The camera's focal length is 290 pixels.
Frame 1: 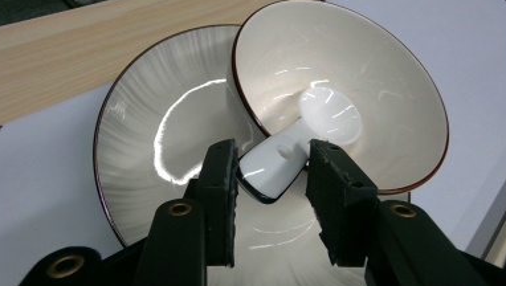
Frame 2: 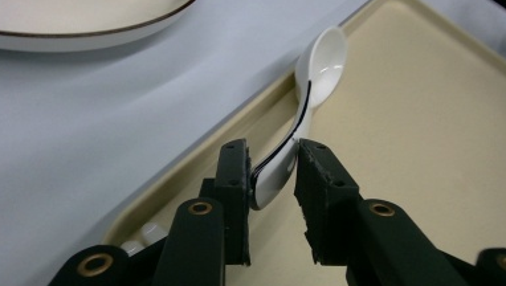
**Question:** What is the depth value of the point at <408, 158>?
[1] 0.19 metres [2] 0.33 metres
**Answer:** [1] 0.19 metres

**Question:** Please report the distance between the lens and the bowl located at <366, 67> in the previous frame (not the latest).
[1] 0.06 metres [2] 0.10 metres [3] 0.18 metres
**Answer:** [3] 0.18 metres

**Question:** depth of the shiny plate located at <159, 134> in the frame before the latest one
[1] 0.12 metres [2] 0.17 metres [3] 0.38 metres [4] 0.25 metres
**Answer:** [2] 0.17 metres

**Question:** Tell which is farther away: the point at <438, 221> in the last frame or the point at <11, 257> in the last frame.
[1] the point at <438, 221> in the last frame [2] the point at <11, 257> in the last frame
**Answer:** [1] the point at <438, 221> in the last frame

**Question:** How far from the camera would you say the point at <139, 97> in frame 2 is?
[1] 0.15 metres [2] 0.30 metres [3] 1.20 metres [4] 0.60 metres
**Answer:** [1] 0.15 metres

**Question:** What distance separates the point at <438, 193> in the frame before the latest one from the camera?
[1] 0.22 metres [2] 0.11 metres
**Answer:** [1] 0.22 metres

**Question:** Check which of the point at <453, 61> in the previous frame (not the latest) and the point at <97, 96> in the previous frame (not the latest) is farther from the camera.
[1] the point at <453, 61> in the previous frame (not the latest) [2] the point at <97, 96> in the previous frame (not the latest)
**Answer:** [1] the point at <453, 61> in the previous frame (not the latest)

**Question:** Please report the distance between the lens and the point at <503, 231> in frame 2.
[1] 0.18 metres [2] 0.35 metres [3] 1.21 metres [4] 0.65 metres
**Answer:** [1] 0.18 metres

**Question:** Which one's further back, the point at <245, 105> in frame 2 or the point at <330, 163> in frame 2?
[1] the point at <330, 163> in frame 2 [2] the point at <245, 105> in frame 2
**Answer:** [2] the point at <245, 105> in frame 2

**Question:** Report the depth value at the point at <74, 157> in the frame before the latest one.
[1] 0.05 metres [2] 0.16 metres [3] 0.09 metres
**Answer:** [2] 0.16 metres

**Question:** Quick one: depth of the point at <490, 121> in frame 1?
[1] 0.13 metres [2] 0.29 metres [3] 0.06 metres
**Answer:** [2] 0.29 metres

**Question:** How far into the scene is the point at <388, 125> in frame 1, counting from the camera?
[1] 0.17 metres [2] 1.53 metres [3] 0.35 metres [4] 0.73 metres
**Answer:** [1] 0.17 metres

